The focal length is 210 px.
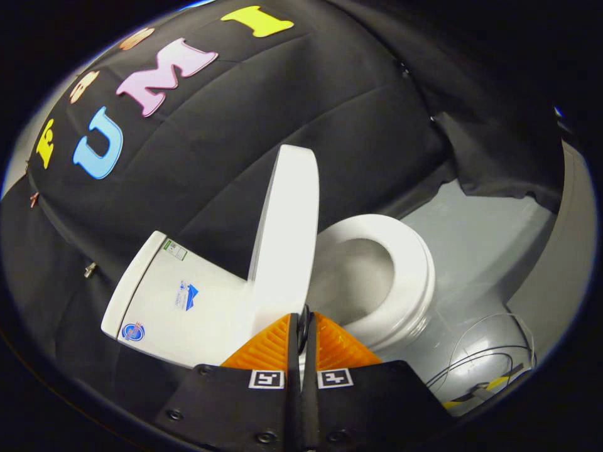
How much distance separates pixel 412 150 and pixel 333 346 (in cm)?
86.0

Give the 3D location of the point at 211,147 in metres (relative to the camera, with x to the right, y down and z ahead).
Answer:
(-0.296, -0.301, 0.594)

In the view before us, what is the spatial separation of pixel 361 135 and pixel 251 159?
0.395 meters

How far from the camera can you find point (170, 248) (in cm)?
45.6

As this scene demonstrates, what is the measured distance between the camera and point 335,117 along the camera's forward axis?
0.598m

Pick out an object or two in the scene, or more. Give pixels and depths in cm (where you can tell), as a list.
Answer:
- white toilet lid [286,238]
- seat ring [411,270]
- open bowl [359,277]
- grey floor [471,251]: 50.7 cm
- tank [177,301]: 36.4 cm

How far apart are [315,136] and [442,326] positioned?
2.588 feet

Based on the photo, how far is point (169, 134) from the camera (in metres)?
0.528

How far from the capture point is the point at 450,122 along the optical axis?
56.2cm

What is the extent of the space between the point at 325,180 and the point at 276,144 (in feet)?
0.752

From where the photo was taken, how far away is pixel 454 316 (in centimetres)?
41.4

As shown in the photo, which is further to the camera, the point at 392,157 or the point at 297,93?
the point at 392,157

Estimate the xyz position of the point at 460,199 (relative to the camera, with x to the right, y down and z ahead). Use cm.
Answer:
(66.9, -13.8, 67.1)

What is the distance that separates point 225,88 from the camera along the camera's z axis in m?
0.479

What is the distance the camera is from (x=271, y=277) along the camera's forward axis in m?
0.136

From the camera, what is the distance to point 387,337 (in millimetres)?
227

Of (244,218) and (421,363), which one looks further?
(244,218)

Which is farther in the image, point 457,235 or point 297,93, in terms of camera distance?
point 457,235
